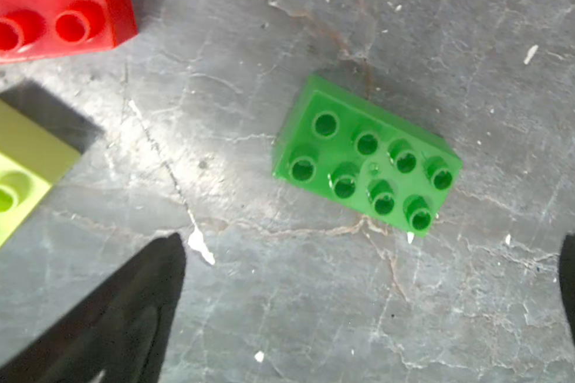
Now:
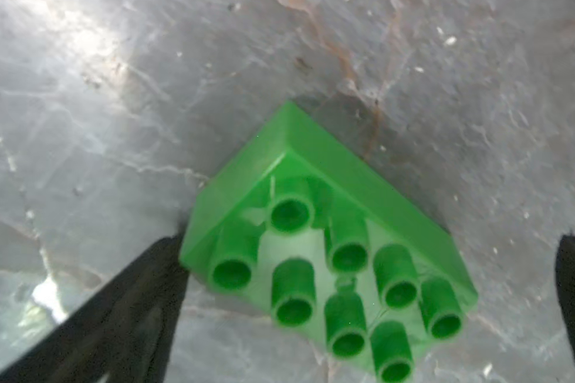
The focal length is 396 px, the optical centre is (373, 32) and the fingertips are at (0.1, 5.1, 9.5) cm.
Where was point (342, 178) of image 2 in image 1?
[354, 102]
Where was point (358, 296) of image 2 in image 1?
[384, 179]
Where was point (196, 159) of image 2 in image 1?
[265, 126]
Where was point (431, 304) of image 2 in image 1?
[430, 169]
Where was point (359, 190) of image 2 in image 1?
[366, 108]
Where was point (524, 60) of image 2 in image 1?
[450, 5]
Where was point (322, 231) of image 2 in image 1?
[349, 135]
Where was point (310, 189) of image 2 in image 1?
[334, 108]
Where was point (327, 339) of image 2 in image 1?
[369, 204]
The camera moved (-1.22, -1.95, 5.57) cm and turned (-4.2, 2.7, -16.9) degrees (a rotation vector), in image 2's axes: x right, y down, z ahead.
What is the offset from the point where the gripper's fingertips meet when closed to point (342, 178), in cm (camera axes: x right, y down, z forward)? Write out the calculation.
In image 1: (354, 102)
Lens distortion: small
With the camera's turn undone = (354, 102) rotated by (4.2, -2.7, 16.9) degrees = (321, 62)
Shift in y = 62 - 178 = -116 px
Pixels from centre = 62 - 32 = 30 px
Depth = (focal length * move down - pixels from centre * move ahead) / shift = (396 * (-1.95) - 30 * 5.57) / (-116) = (-772.2 - 167.1) / (-116) = -939.3 / (-116) = 8.1 cm
Right of the camera ≈ -0.6 cm
Down from the camera ≈ 2.8 cm
Offset = (right, down, depth) - fingertips = (-0.6, 2.8, 8.1) - (0.1, 5.1, 9.5) = (-0.7, -2.3, -1.4) cm
Between the fingers? no
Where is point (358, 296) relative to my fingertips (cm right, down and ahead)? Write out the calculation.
In image 1: (384, 179)
Lens distortion: small
With the camera's turn undone = (384, 179) rotated by (4.2, -2.7, 16.9) degrees = (327, 142)
Shift in y = 142 - 296 = -154 px
Pixels from centre = 142 - 32 = 110 px
Depth = (focal length * move down - pixels from centre * move ahead) / shift = (396 * (-1.95) - 110 * 5.57) / (-154) = (-772.2 - 612.7) / (-154) = -1384.9 / (-154) = 9.0 cm
Right of the camera ≈ -0.3 cm
Down from the camera ≈ 5.6 cm
Offset = (right, down, depth) - fingertips = (-0.3, 5.6, 9.0) - (0.1, 5.1, 9.5) = (-0.4, 0.5, -0.5) cm
Between the fingers? yes
